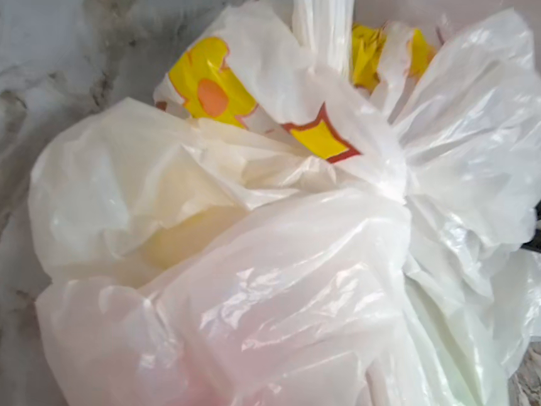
> Can you tell me which is farther away, pixel (504, 166) or pixel (129, 24)?
Pixel (129, 24)
> How far off is pixel (129, 24) from pixel (313, 214)? In millimetres, please.
167 millimetres
> depth from camera for pixel (240, 309)
In millimetres, please.
116 millimetres
> What's the depth to pixel (480, 355)? In millimetres, please.
152 millimetres
> Please tell me the depth of pixel (313, 214) as seen from the camera. In millimetres, please.
126 millimetres
